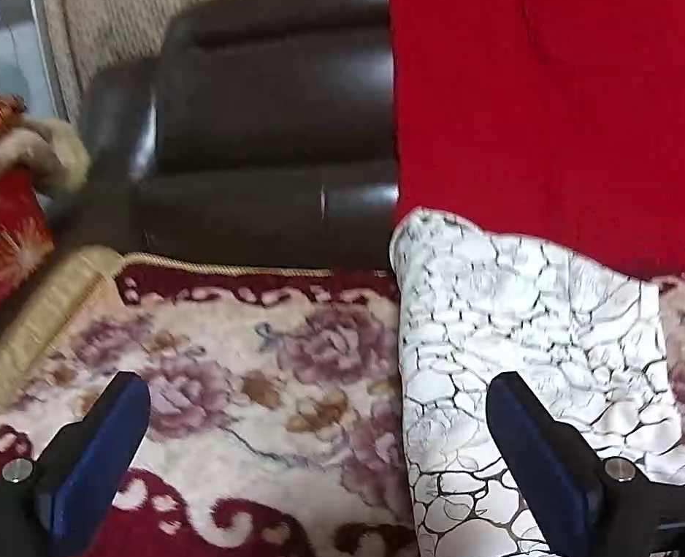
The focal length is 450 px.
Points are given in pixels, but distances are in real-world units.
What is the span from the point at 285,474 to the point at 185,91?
0.732m

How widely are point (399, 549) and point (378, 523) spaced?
0.028m

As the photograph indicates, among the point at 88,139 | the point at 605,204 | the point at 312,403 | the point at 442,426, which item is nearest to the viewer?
the point at 442,426

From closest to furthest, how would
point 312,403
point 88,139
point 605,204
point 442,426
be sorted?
1. point 442,426
2. point 312,403
3. point 605,204
4. point 88,139

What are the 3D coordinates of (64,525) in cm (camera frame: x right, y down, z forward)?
(-5.3, 4.9, 6.5)

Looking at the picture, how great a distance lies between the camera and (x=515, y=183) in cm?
61.3

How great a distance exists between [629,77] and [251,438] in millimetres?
740

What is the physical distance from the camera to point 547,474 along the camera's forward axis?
8.5 centimetres

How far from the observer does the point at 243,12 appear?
2.463 ft

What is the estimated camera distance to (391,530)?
12.00 inches

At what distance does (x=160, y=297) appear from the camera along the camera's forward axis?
61.1 centimetres

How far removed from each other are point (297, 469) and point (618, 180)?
23.20 inches

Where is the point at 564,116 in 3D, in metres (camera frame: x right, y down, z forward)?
(0.344, -0.240, 0.596)

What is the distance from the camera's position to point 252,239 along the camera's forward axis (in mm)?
733

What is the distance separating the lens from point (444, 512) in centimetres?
23.7

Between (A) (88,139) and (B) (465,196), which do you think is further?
(A) (88,139)

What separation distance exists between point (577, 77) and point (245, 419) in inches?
26.25

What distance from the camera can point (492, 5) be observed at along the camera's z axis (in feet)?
2.024

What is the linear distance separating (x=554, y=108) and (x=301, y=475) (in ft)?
1.992

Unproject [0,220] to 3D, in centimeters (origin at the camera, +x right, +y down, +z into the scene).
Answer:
(-49.9, -7.8, 51.5)

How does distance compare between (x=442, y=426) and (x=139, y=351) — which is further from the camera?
(x=139, y=351)

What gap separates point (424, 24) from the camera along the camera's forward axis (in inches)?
25.45

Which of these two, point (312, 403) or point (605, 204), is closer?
point (312, 403)
